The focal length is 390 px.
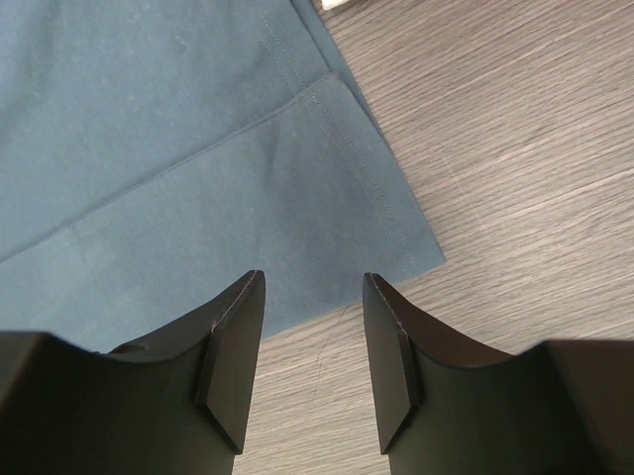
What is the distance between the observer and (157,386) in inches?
2.18

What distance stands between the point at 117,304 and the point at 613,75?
0.295 m

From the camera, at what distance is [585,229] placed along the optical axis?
182mm

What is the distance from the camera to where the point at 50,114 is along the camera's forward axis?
237 millimetres

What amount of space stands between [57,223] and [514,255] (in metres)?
0.273

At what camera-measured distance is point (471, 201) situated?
19.2 cm

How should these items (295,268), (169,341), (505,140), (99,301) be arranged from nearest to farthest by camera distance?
(169,341)
(505,140)
(295,268)
(99,301)

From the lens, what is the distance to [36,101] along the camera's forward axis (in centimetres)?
23.7

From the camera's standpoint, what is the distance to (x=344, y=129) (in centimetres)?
19.8

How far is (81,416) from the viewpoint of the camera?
43mm

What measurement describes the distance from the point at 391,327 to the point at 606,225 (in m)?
0.148

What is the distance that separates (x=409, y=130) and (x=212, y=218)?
11.9 cm

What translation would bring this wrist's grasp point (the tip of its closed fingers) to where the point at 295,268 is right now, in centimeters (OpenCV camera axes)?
(-1.0, 0.0, 6.8)

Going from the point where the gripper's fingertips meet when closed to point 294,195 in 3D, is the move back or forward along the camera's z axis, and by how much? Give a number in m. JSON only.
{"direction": "forward", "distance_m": 0.061}

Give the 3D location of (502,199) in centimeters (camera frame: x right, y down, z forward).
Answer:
(9.0, -1.8, 18.8)

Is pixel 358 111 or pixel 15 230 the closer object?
pixel 358 111

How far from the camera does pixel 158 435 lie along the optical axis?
0.061m

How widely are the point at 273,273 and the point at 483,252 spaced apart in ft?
0.368

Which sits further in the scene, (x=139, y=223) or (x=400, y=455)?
(x=139, y=223)

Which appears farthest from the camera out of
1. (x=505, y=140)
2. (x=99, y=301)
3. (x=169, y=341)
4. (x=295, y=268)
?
(x=99, y=301)

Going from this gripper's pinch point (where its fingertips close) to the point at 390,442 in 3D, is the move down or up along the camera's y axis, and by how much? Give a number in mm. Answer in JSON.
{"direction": "down", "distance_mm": 34}

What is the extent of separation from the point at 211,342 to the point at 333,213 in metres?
0.132

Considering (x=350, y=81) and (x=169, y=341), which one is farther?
(x=350, y=81)

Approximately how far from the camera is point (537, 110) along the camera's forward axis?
179 millimetres

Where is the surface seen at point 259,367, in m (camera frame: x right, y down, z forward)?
(-0.036, 0.078, 0.232)

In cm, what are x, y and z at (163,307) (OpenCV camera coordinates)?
(-9.6, 4.4, 24.0)

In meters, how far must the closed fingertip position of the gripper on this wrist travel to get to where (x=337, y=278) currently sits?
0.065
